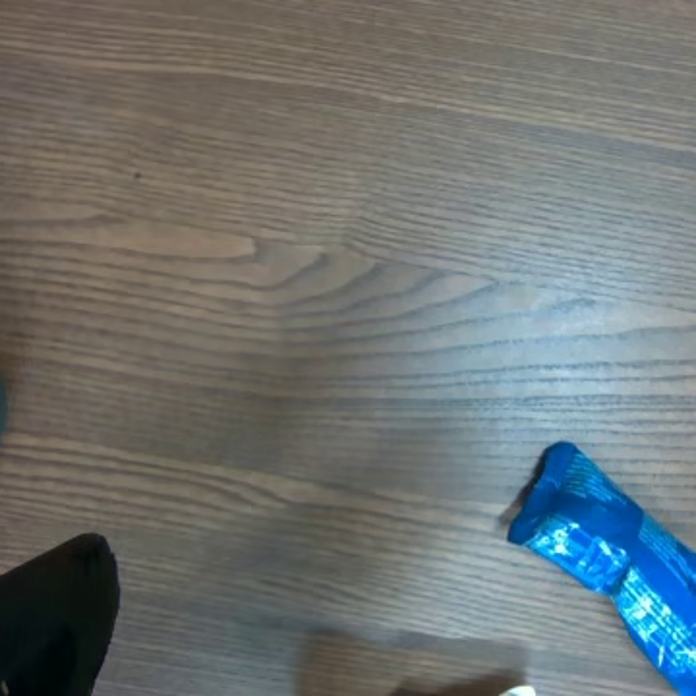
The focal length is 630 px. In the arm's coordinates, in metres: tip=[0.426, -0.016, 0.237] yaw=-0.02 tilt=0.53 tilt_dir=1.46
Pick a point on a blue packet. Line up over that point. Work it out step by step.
Blue packet: at (580, 522)
Where the gripper would land: (412, 446)
Offset right in the image ≈ 0.083 m
Offset up in the image ≈ -0.034 m
Image right, in the arm's axes = (cos(yaw), sin(yaw)) = (cos(-0.02), sin(-0.02)) = (1.000, -0.020)
Image up, in the arm's axes = (-sin(yaw), cos(yaw)) = (0.020, 1.000)
Move = offset right * image right + offset up * image up = 0.083 * (1.000, -0.020) + (-0.034) * (0.020, 1.000) = (0.082, -0.036) m
Goal = tip + move = (0.426, -0.016) + (0.082, -0.036) = (0.508, -0.052) m
Distance to move = sqrt(0.082^2 + (-0.036)^2) = 0.090 m
Lined up to begin with (within 0.02 m)? 0.090 >= 0.02, so no
